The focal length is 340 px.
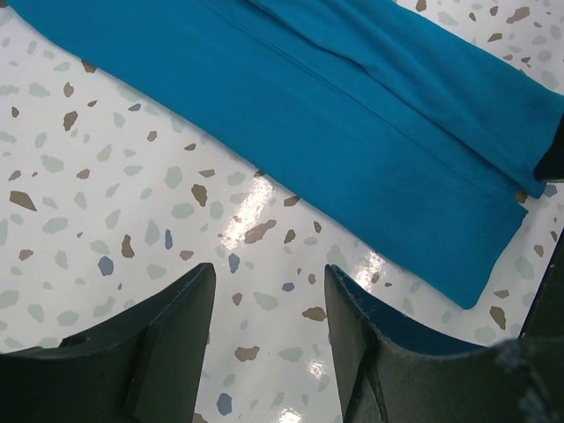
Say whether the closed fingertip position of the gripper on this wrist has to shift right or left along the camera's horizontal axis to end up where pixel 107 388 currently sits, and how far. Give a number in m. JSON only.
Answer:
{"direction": "left", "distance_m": 0.022}

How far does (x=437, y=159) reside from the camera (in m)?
0.31

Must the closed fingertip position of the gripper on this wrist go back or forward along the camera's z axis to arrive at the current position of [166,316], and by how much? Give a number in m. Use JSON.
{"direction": "back", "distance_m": 0.060}

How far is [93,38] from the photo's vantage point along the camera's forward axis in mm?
314

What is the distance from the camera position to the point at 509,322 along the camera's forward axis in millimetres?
289

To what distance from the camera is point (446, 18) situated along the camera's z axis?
344 mm

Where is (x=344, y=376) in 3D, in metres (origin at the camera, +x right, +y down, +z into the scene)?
(0.017, 0.049, 0.103)

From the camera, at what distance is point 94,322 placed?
10.64 inches

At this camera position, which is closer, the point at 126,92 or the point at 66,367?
the point at 66,367

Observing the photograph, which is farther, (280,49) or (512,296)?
(280,49)

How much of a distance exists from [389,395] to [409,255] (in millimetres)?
248

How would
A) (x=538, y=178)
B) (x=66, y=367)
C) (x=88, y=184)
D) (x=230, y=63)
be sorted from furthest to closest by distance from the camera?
(x=230, y=63) > (x=88, y=184) > (x=538, y=178) > (x=66, y=367)

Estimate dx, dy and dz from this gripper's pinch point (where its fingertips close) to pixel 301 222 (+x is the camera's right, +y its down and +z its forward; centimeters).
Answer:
(2.0, -1.7, 14.7)

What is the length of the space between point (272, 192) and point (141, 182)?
11.3 cm

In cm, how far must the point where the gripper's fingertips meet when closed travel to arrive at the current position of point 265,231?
14.4

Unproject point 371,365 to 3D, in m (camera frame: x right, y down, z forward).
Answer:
(0.018, 0.032, 0.072)

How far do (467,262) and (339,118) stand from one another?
16.9 cm

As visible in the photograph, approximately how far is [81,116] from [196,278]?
259 millimetres

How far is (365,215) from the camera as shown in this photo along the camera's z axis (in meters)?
0.30

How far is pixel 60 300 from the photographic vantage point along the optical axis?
272 millimetres

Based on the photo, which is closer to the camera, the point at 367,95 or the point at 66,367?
the point at 66,367

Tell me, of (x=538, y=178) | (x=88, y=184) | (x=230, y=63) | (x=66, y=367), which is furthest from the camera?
(x=230, y=63)

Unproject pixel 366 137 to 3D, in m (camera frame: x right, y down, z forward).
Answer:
(0.071, -0.070, 0.312)

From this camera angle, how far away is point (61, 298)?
272 millimetres

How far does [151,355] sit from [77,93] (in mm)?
312

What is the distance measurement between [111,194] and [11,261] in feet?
0.31

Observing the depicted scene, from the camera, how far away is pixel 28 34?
31.4 cm
